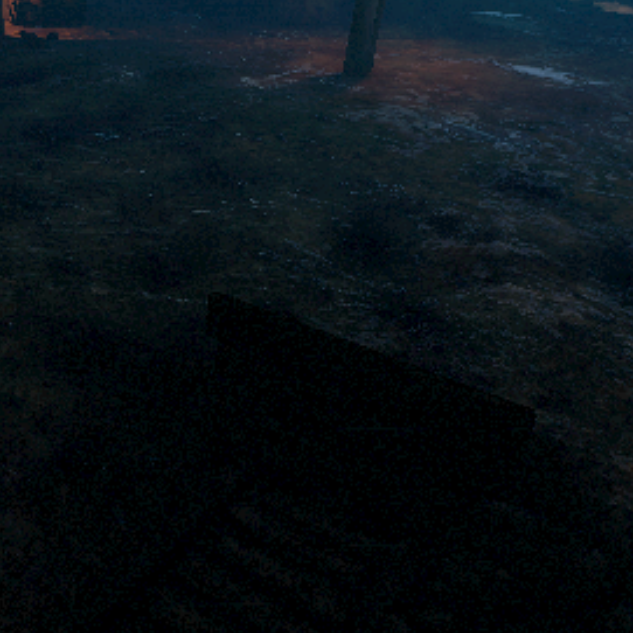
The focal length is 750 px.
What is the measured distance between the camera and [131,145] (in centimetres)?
689

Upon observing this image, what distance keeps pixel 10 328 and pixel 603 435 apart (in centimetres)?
291

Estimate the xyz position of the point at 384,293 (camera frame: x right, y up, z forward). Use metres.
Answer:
(0.38, 0.16, 4.79)

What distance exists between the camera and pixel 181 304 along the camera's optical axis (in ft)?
13.7

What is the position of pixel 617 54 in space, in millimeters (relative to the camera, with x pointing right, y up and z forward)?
(5239, 4734, 14478)

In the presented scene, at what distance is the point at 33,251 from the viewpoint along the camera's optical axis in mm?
4659

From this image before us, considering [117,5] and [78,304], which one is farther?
[117,5]

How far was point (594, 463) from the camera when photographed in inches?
137

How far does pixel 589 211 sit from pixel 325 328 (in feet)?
12.2

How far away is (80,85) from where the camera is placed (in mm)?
8512

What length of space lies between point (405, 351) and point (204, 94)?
6.11m

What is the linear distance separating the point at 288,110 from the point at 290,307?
4623 millimetres

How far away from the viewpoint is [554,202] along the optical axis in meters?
7.07

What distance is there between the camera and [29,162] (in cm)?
619

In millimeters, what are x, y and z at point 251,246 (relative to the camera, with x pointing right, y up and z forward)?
(-456, 472, 4945)

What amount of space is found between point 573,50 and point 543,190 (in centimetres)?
877

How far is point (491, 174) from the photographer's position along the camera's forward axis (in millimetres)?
7505

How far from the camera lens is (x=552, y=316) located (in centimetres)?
463

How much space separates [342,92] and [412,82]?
4.90ft
